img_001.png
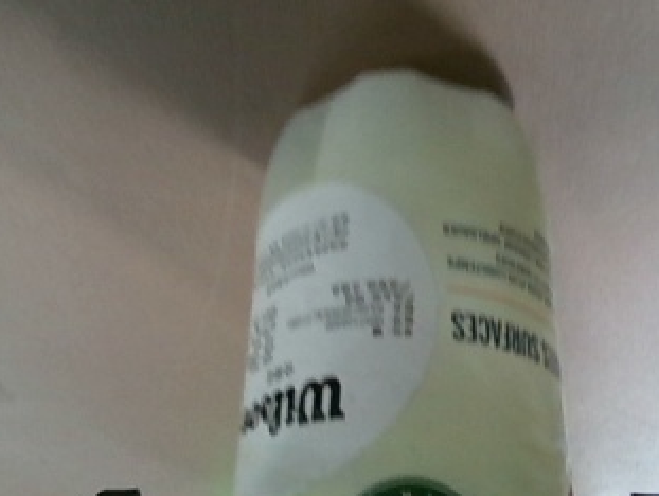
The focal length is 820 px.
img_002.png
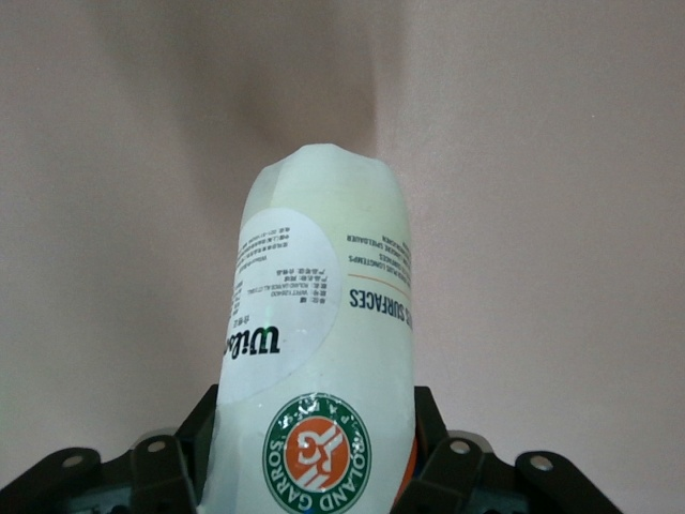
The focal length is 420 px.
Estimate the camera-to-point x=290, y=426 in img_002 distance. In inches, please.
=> Around 4.4 inches
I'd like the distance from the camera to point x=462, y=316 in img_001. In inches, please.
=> Around 6.4 inches
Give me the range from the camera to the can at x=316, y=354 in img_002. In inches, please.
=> Around 4.7 inches
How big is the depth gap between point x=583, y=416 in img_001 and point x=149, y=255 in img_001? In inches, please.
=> Around 4.7 inches
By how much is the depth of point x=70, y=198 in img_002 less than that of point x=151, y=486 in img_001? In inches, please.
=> 11.0 inches
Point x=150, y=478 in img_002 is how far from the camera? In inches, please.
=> Around 3.7 inches
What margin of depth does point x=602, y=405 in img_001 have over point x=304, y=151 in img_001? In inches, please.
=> Around 7.7 inches
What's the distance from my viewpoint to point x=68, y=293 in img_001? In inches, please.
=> Around 12.5 inches
